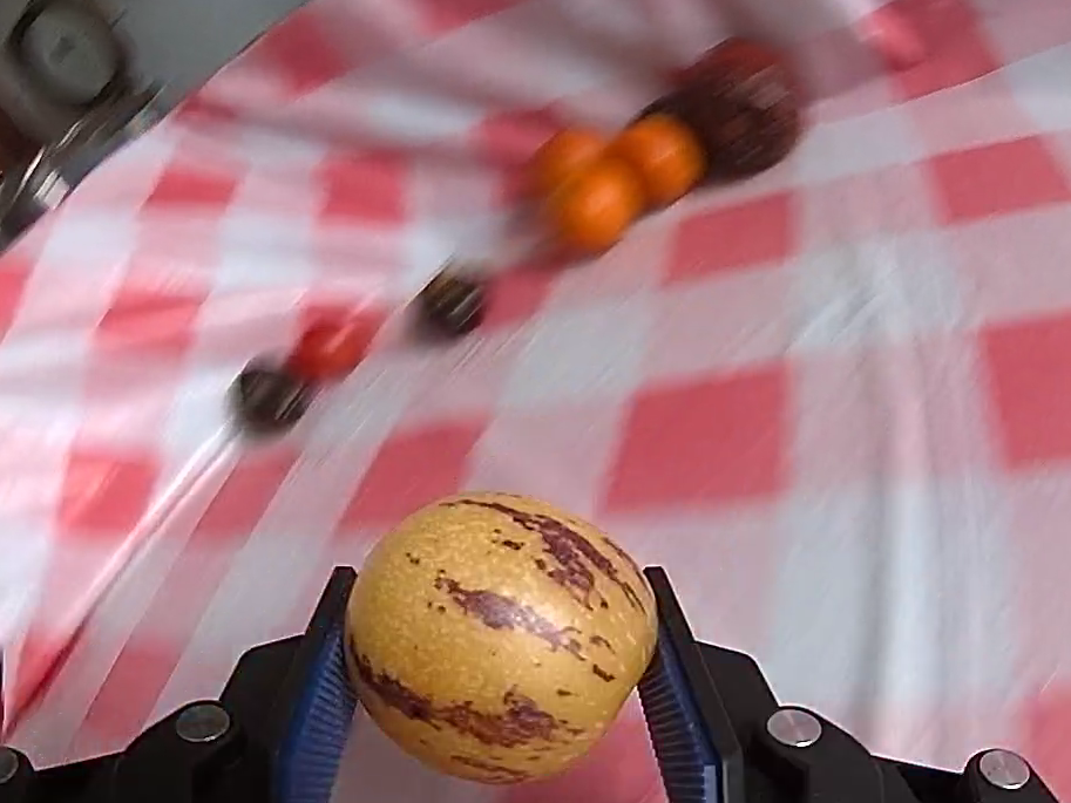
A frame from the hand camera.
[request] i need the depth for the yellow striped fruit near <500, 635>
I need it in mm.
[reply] 89 millimetres
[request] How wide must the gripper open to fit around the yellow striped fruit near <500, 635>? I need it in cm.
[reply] 4.2 centimetres
